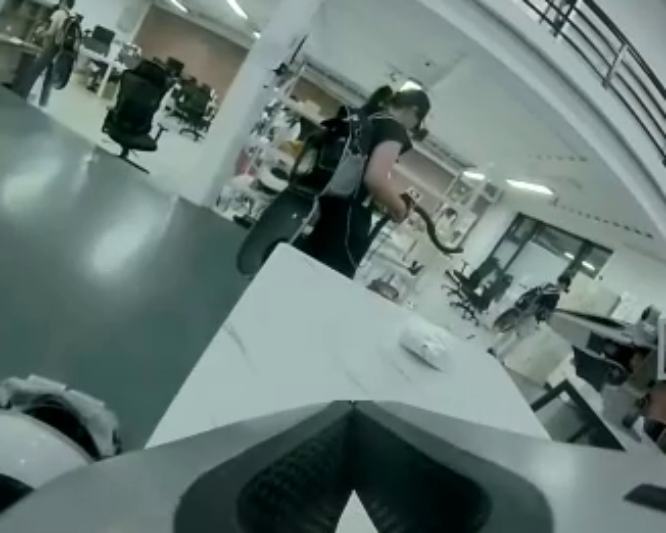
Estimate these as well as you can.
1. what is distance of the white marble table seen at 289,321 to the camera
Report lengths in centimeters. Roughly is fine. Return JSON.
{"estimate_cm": 45}
